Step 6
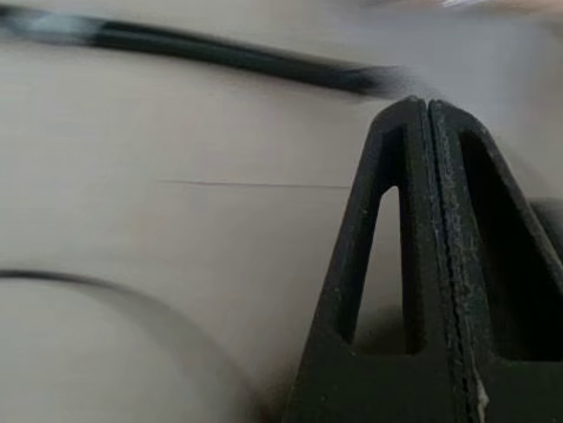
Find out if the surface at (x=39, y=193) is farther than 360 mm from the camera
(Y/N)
Y
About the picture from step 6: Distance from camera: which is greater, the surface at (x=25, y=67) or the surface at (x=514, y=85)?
surface at (x=514, y=85)
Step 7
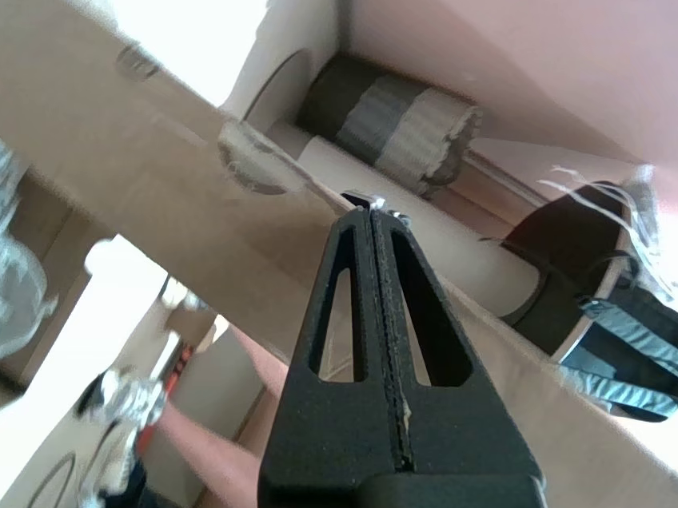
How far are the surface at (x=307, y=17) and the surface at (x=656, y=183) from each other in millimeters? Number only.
794
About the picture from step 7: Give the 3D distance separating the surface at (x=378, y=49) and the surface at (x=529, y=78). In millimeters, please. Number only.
359
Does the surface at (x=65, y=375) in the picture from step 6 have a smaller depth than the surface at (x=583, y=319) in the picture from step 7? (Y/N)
Y
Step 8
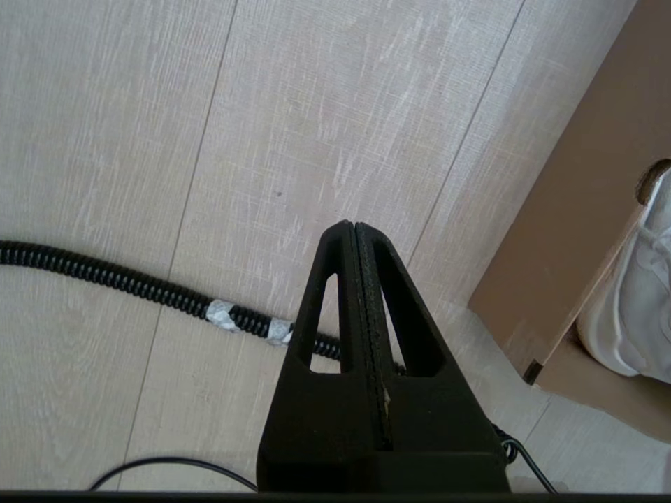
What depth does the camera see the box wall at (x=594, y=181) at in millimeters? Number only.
334
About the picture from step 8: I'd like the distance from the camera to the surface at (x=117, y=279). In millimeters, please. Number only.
407
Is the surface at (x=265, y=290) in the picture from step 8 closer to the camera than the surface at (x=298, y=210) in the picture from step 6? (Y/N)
Y
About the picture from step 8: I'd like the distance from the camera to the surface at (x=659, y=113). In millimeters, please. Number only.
298
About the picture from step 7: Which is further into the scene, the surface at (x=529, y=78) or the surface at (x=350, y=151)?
surface at (x=350, y=151)
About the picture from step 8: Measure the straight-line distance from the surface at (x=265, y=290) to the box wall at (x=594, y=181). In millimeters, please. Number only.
283
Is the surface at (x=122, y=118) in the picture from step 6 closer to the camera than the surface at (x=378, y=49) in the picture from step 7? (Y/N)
Y
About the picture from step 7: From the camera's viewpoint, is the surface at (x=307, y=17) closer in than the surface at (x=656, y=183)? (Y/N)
Y
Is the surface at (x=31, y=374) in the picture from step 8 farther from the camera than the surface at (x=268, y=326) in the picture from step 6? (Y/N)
N
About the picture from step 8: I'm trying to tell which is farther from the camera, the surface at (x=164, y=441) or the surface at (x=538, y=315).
surface at (x=164, y=441)
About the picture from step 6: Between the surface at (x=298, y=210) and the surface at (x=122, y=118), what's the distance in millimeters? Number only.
159
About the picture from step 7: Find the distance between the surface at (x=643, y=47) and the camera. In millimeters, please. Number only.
733
